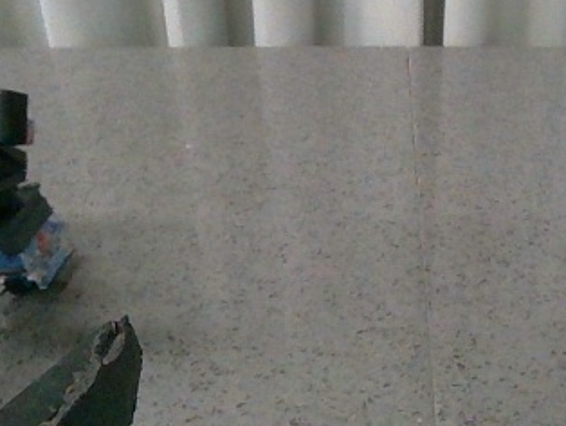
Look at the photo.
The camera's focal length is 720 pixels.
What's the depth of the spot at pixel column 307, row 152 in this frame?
roughly 487 mm
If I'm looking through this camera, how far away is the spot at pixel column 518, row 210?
roughly 413 mm
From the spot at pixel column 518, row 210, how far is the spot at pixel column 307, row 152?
roughly 148 mm
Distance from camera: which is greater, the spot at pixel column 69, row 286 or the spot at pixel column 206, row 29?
the spot at pixel column 206, row 29
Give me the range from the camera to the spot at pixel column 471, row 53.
roughly 626 mm
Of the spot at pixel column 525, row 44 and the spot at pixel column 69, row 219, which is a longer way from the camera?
the spot at pixel column 525, row 44
